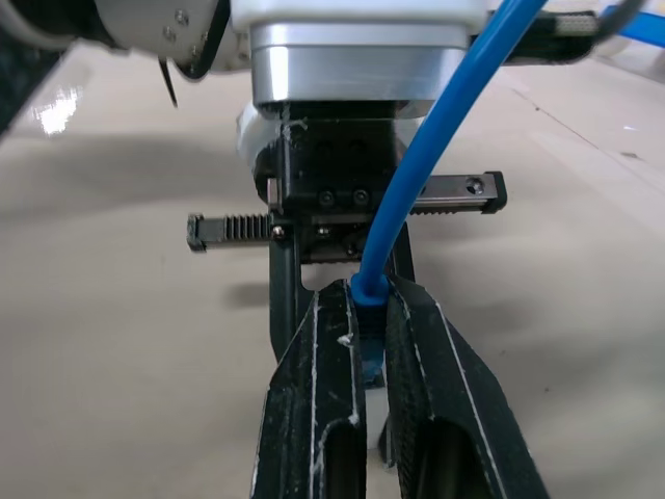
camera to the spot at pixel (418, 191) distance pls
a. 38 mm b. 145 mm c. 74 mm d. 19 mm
c. 74 mm
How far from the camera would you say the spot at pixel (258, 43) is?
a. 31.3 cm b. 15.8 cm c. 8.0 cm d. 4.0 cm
c. 8.0 cm
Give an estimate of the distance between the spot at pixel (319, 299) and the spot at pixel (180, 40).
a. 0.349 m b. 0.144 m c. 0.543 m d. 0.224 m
b. 0.144 m
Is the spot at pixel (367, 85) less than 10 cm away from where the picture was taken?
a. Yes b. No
a. Yes
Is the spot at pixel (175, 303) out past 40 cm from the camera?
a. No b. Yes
a. No
